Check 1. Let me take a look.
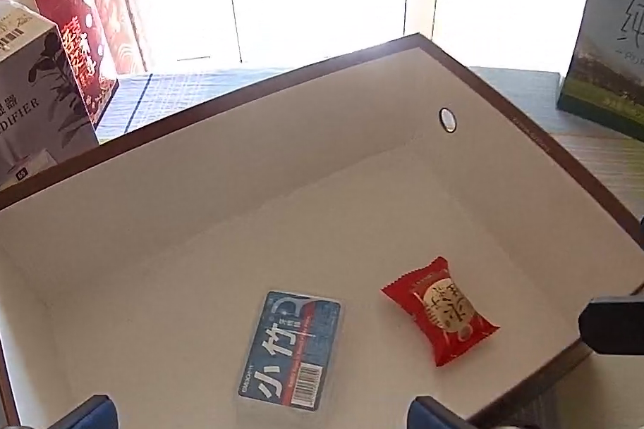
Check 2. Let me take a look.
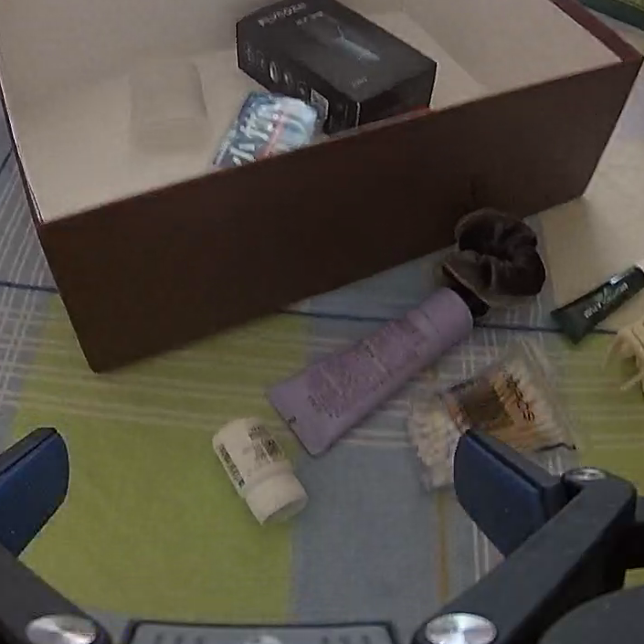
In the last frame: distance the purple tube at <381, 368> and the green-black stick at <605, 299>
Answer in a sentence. It's about 14.8 centimetres.
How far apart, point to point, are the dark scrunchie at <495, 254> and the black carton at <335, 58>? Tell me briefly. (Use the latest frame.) ~17.4 centimetres
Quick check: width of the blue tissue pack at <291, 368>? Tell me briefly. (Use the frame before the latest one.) About 4.9 centimetres, judging by the image.
